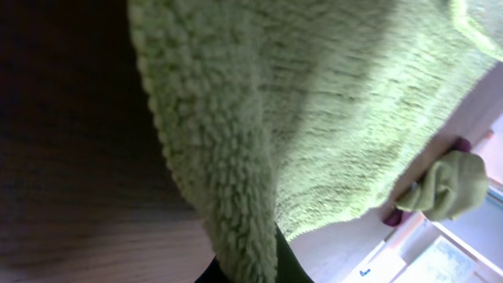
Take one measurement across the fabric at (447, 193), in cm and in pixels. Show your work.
Physical size: about 13.3 cm
Endpoints: (426, 215), (481, 159)
Apparent size = sqrt((481 - 426)^2 + (215 - 159)^2) = 78 px
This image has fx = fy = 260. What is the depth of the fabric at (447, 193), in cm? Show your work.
Depth = focal length * physical size / apparent size = 260 * 13.3 / 78 = 44.3 cm
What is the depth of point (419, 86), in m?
0.140
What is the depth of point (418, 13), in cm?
9.6
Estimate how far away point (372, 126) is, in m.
0.131
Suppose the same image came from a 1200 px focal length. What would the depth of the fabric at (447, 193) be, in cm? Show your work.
Depth = focal length * physical size / apparent size = 1200 * 13.3 / 78 = 204.6 cm
